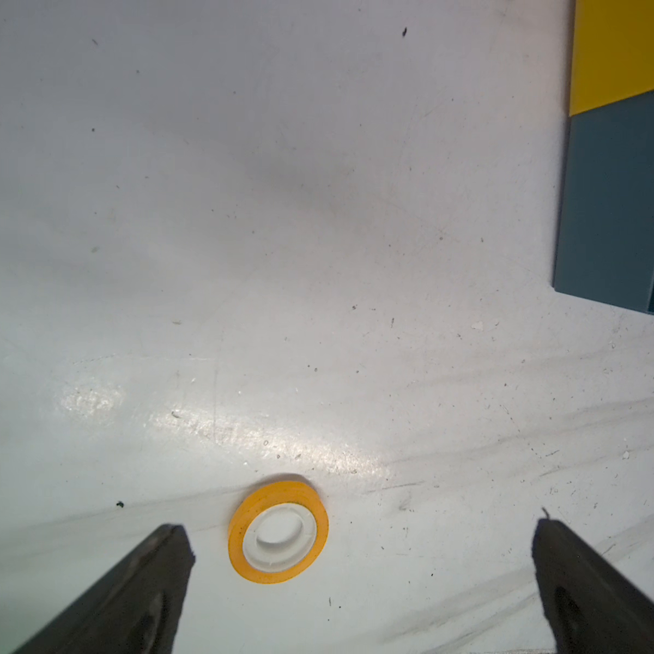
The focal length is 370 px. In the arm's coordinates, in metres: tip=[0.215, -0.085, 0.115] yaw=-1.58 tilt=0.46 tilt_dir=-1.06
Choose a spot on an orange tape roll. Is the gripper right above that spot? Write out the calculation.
Orange tape roll: pixel (279, 523)
Where the gripper would land: (266, 386)
Gap right in the image ≈ 0.003 m
Gap up in the image ≈ -0.079 m
Image right, in the arm's axes = (cos(yaw), sin(yaw)) = (cos(-1.58), sin(-1.58)) = (-0.009, -1.000)
Image up, in the arm's axes = (-sin(yaw), cos(yaw)) = (1.000, -0.009)
Move = gap right × image right + gap up × image up = 0.003 × (-0.009, -1.000) + (-0.079) × (1.000, -0.009) = (-0.079, -0.002) m
Target = tip + move = (0.215, -0.085) + (-0.079, -0.002) = (0.136, -0.087) m
Length of the move = √((-0.079)² + (-0.002)²) = 0.079 m
Lined up (within 0.02 m)? 0.079 ≥ 0.02, so no
